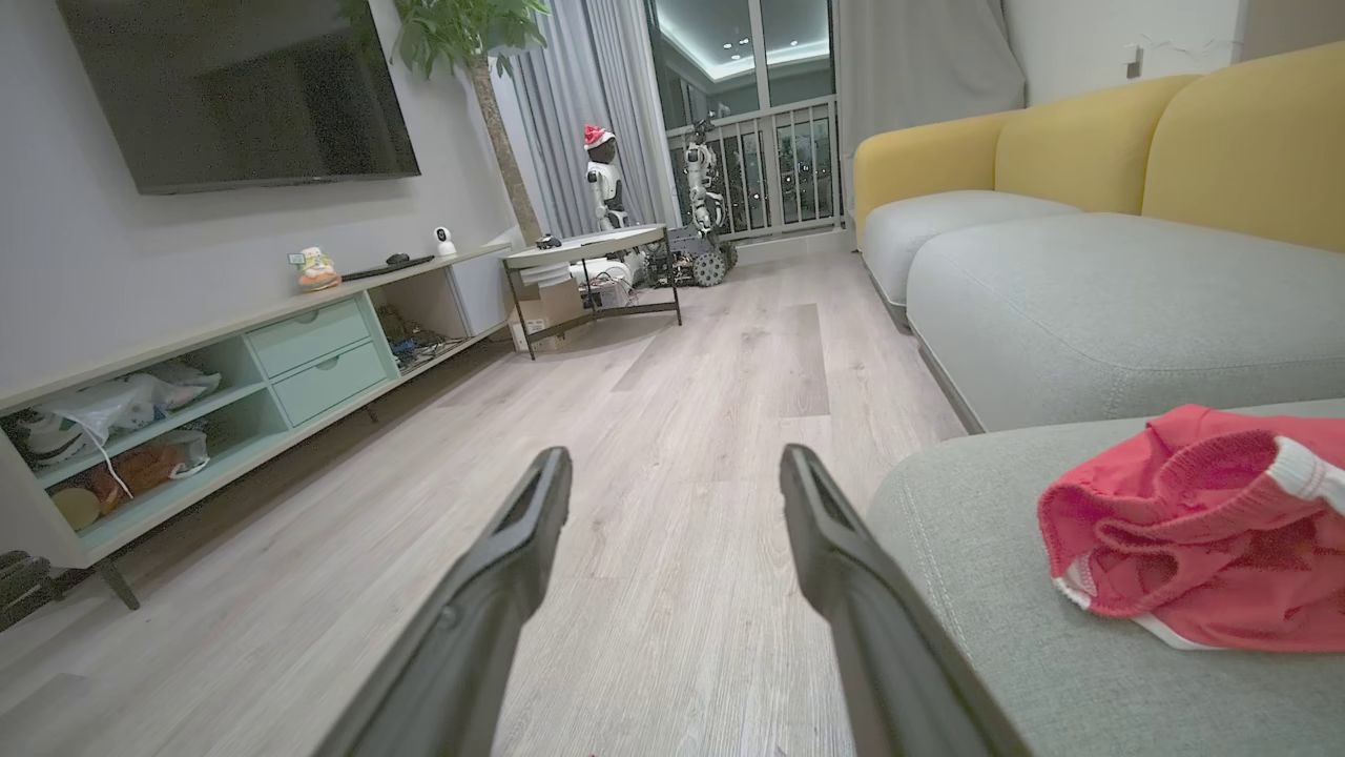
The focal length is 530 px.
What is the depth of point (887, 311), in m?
2.006
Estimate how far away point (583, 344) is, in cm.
244.6
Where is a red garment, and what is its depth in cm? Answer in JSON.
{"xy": [1193, 524], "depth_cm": 24.4}
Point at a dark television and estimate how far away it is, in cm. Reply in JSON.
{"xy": [240, 82], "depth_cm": 161.9}
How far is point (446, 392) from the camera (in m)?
2.143
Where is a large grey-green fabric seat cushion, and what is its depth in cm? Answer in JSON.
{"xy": [1104, 692], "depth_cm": 25.1}
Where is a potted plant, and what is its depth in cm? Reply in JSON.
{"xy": [455, 29], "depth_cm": 247.5}
